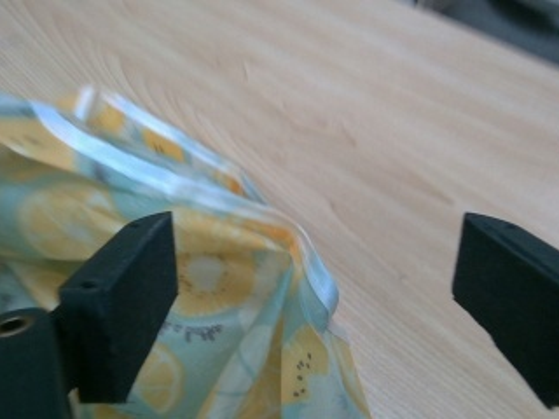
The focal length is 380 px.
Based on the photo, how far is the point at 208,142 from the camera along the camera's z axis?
250mm

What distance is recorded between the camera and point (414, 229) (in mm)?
219

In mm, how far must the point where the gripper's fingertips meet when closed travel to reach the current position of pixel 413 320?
108

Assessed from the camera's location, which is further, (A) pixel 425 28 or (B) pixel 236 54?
(A) pixel 425 28

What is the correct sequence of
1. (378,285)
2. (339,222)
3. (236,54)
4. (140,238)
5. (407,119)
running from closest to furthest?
1. (140,238)
2. (378,285)
3. (339,222)
4. (407,119)
5. (236,54)

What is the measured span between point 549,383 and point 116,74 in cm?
30.5

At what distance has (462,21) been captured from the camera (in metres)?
1.39

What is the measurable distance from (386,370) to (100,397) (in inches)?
5.61

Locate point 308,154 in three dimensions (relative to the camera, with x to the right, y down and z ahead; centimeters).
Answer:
(1.9, -3.6, 24.7)

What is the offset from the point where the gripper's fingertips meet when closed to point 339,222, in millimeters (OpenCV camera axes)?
(25, 1, 107)

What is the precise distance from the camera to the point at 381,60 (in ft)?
1.01

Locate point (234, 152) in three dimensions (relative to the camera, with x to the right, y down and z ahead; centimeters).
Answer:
(-2.9, -3.7, 24.6)

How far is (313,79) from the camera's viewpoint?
0.29 meters

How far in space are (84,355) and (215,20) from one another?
324 mm

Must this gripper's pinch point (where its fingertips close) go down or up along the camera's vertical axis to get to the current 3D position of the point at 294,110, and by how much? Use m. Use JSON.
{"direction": "up", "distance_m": 0.076}

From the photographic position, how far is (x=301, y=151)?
0.25m

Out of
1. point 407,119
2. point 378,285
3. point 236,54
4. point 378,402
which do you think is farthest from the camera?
point 236,54

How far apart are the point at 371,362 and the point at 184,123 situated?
0.19 m

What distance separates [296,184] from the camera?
0.23 metres

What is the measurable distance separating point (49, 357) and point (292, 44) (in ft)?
1.01

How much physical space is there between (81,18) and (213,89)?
14.7 centimetres

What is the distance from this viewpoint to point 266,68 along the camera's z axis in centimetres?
29.4

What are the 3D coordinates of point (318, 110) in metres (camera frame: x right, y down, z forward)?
(0.028, -0.070, 0.270)

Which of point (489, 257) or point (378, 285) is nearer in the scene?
point (489, 257)

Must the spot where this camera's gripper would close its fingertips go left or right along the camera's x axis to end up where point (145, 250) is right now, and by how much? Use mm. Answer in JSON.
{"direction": "left", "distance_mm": 38}

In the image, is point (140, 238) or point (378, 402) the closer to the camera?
point (140, 238)

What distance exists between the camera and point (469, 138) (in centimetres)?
26.2
